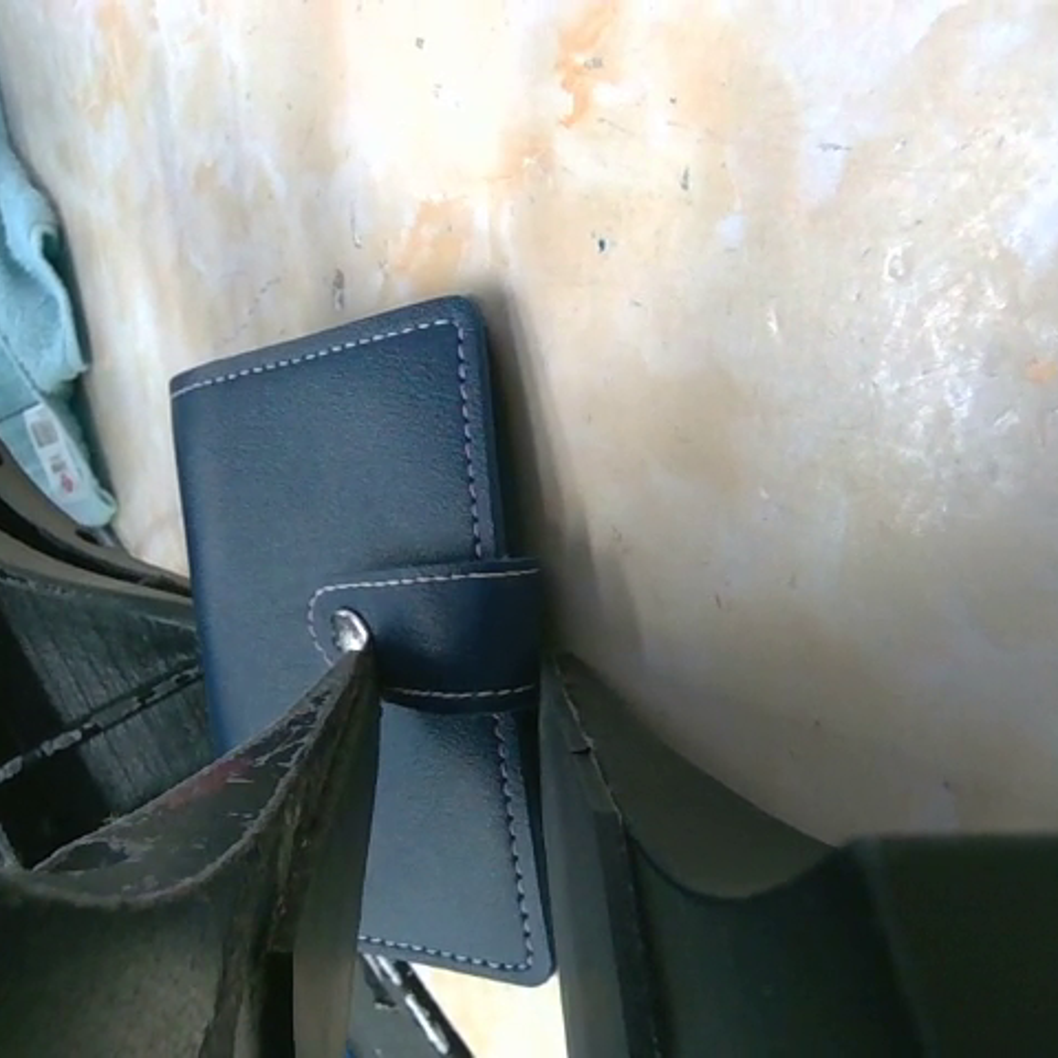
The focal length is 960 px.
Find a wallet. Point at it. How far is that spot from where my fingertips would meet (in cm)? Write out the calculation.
Where the fingertips would meet: at (462, 667), depth ≈ 14.9 cm
Wallet: at (333, 424), depth ≈ 15.7 cm
Forward = object depth − fingertip depth = 15.7 − 14.9 = 0.8 cm
Right of the fingertips ≈ -2.1 cm
Down from the fingertips ≈ -3.9 cm
Total distance = √(forward² + right² + down²) = √(0.8² + (-2.1)² + (-3.9)²) = 4.5 cm
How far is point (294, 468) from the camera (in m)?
0.163
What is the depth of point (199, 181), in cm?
24.7
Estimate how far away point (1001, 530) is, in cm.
8.6
